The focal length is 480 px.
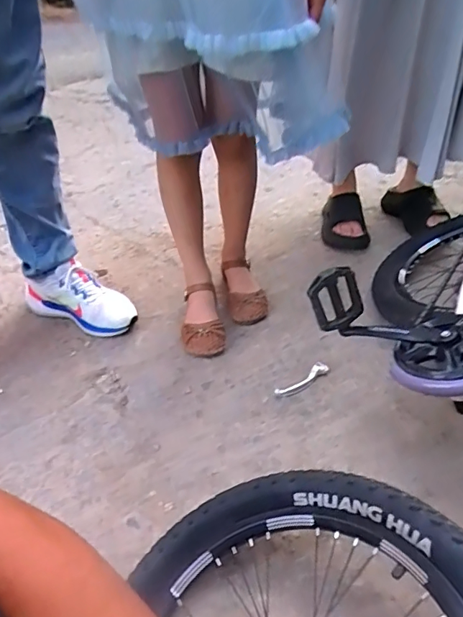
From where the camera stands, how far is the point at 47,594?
28.5 cm

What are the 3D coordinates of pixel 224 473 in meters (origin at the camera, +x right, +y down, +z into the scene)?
(-0.010, 0.249, 0.720)

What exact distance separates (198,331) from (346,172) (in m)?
0.561

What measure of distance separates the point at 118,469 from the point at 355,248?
776 millimetres

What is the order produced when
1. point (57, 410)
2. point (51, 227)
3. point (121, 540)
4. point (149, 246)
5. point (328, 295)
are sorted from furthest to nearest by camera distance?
point (149, 246) → point (51, 227) → point (57, 410) → point (328, 295) → point (121, 540)

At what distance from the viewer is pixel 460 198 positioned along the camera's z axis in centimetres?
142.0

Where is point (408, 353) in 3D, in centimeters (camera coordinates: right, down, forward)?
(25.8, 6.5, 69.2)

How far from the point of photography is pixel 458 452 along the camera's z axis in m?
0.740

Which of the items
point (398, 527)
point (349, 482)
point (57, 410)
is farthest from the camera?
point (57, 410)

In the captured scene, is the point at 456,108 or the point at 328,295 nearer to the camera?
the point at 328,295

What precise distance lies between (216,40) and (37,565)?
58.0 centimetres

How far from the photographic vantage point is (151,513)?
2.224 feet

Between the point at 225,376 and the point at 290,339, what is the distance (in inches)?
6.50

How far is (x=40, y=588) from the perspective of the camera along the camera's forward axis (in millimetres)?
285

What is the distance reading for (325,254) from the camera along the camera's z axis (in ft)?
3.880

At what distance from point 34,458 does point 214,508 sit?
333 mm

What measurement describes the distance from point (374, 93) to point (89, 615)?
104.5 centimetres

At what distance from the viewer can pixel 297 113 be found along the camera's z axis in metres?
0.769

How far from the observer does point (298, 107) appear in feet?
2.491

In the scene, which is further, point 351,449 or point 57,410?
point 57,410

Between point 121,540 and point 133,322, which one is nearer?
point 121,540

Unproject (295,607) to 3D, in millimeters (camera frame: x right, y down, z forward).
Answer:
(77, 358, 571)

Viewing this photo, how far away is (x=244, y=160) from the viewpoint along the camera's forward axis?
33.36 inches
